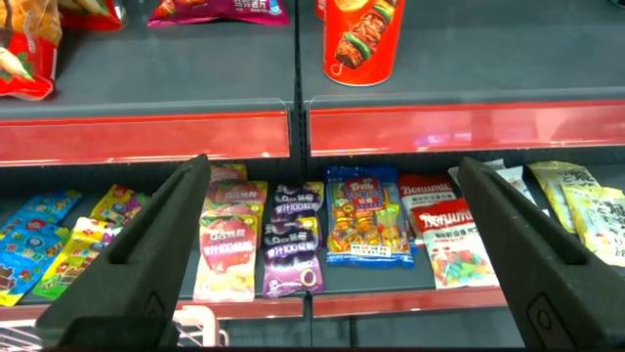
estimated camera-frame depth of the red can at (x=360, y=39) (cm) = 24.9
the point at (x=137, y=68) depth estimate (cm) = 30.6
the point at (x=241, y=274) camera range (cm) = 57.8
